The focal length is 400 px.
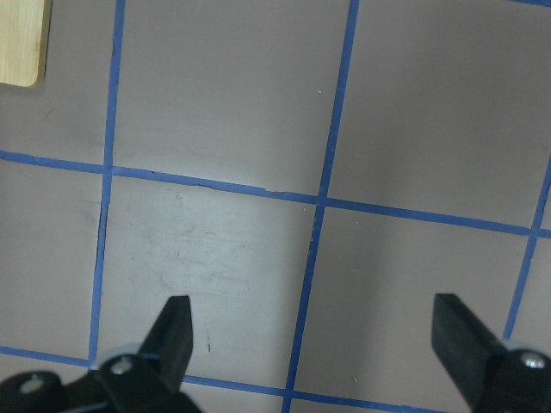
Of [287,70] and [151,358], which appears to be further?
[287,70]

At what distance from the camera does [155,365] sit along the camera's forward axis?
109 millimetres

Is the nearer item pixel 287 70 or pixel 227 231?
pixel 287 70

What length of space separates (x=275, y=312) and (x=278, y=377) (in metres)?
0.082

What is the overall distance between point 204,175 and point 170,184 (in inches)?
1.56

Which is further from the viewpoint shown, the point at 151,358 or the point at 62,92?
the point at 62,92

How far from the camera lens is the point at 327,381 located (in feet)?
1.582

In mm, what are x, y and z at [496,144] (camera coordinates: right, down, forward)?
(230, -65, 433)

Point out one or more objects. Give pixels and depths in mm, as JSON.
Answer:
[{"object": "taped grid crossing", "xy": [289, 393], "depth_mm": 485}]

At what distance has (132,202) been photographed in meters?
0.450

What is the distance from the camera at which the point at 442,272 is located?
0.457 metres

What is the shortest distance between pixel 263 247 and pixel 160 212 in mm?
121

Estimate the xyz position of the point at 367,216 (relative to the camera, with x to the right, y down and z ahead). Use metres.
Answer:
(0.094, 0.013, 0.448)

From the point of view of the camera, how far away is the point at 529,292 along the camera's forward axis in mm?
460

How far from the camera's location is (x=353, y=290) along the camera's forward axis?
463mm

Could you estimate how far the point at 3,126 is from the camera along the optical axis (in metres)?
0.438

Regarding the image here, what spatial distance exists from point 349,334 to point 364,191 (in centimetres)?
16.9

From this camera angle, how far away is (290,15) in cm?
41.4
